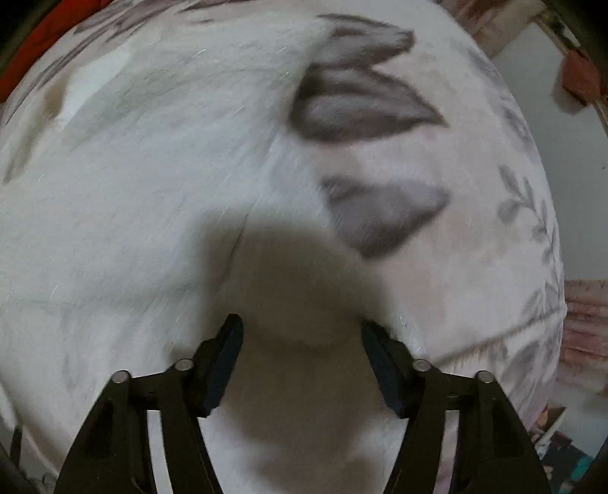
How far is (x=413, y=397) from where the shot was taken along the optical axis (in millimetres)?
63

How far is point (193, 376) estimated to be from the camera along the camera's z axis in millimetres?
70

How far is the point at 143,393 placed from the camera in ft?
0.19

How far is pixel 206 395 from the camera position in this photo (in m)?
0.06

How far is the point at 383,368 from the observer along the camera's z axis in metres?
0.08

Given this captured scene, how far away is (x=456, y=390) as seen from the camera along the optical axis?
6.1cm

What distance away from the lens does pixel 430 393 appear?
59 millimetres

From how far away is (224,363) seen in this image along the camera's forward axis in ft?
0.27

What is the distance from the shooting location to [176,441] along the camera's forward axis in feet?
0.13
